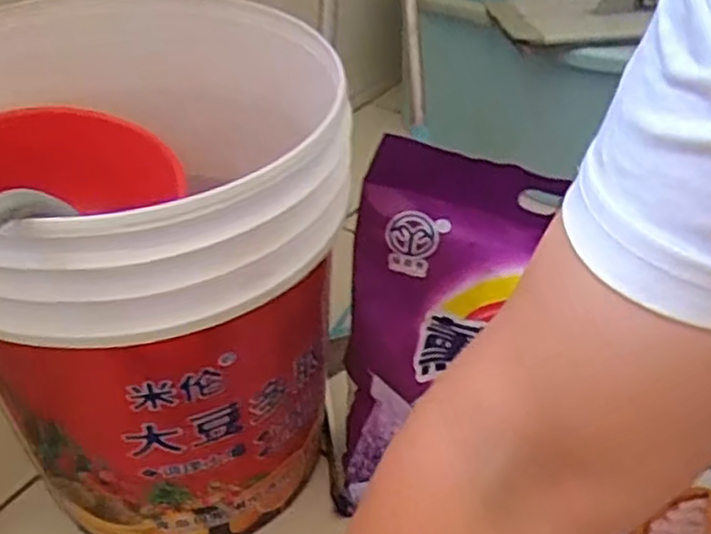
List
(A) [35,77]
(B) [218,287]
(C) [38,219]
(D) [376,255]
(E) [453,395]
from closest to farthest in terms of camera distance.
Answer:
(E) [453,395], (C) [38,219], (B) [218,287], (D) [376,255], (A) [35,77]

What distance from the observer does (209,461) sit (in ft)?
1.719

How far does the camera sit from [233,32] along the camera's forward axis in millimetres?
592

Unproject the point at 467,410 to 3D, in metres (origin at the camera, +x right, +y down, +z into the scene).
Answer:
(0.042, 0.053, 0.266)

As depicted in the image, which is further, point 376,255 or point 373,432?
point 373,432

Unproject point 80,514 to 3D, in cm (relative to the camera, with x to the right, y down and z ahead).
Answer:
(-22.5, 20.2, 57.8)

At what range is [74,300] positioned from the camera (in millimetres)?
386

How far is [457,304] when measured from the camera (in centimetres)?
55.9

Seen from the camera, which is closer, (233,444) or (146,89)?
(233,444)

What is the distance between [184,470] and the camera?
520 millimetres

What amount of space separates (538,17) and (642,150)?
730mm

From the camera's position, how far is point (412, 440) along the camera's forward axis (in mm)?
280

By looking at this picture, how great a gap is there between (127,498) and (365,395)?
0.703 ft

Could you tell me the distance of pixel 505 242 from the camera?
528 millimetres

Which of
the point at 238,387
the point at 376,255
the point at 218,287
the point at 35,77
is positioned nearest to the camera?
the point at 218,287

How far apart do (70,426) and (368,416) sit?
0.833 feet

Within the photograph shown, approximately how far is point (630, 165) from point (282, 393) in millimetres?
364

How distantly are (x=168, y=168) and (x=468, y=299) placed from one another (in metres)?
0.264

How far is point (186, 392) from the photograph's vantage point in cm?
46.5

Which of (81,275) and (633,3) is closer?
(81,275)

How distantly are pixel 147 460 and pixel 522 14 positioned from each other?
66.6 centimetres

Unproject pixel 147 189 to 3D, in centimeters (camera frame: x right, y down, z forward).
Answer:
(-17.2, -6.3, 60.7)

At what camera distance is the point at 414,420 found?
0.935 ft
